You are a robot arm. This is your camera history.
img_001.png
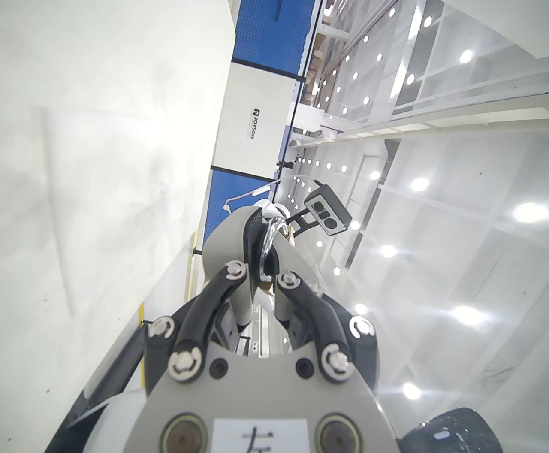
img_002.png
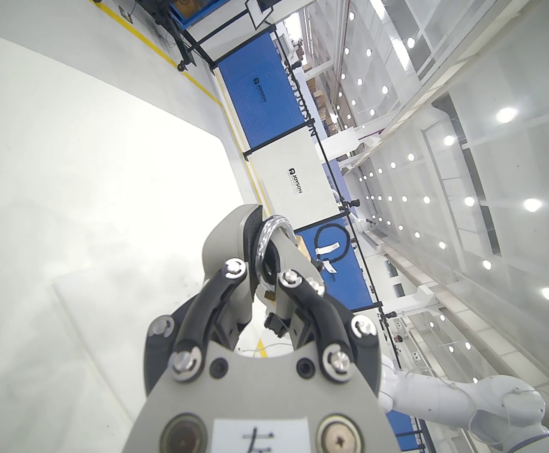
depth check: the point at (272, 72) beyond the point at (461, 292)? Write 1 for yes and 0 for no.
0
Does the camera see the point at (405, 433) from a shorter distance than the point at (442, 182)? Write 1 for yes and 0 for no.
1
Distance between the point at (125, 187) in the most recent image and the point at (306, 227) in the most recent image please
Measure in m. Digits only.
3.09
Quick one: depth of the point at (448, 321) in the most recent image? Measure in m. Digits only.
4.89
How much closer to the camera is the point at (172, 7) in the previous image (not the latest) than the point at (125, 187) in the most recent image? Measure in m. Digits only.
0.07
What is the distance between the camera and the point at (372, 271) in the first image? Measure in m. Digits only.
5.36
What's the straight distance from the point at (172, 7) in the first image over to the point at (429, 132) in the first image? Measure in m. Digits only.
5.81
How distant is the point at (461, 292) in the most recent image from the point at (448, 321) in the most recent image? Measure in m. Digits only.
0.84
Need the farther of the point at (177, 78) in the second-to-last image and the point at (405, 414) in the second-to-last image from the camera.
point at (405, 414) in the second-to-last image
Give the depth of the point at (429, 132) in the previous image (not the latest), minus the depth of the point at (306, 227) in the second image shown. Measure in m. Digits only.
1.06
